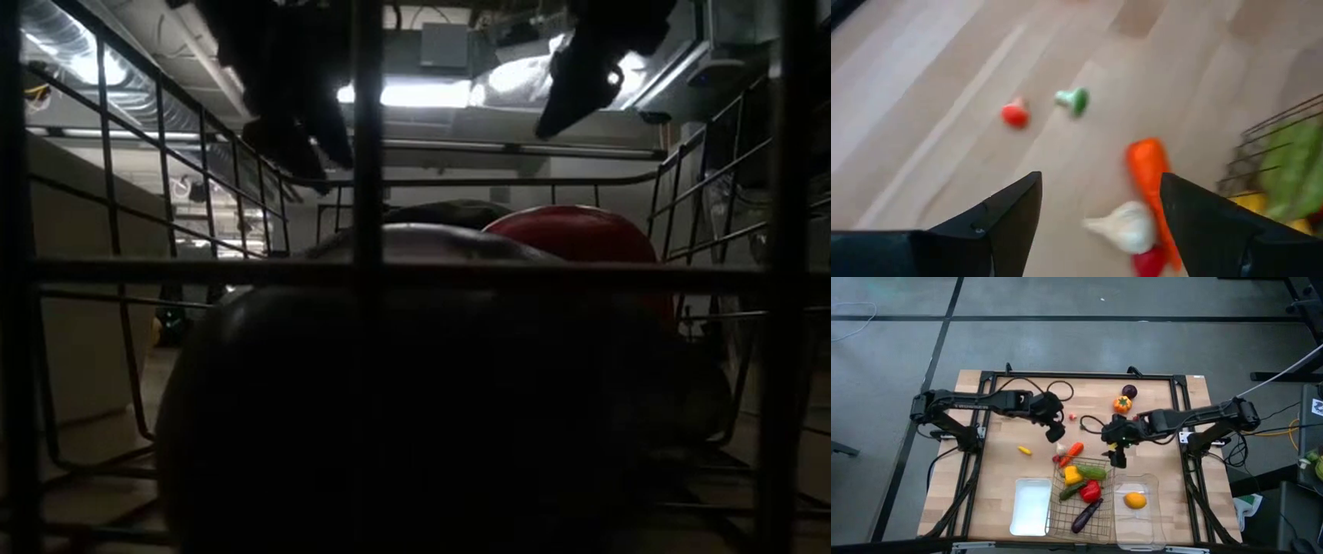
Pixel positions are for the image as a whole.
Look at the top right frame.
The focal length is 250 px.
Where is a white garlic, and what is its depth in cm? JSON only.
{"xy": [1127, 226], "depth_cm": 22.3}
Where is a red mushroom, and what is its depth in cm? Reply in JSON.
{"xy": [1014, 114], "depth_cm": 24.3}
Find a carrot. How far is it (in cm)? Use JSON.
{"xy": [1147, 177], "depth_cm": 24.1}
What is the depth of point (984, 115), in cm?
25.9
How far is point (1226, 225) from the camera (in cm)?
6.5
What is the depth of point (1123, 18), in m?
0.314
